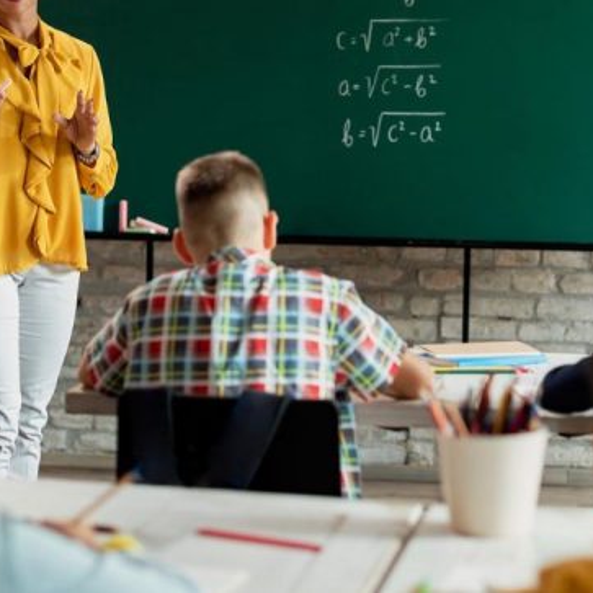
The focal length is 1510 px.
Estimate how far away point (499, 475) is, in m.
1.91
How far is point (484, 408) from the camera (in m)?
2.01
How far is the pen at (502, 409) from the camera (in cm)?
199.3
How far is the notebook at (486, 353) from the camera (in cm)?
328.1
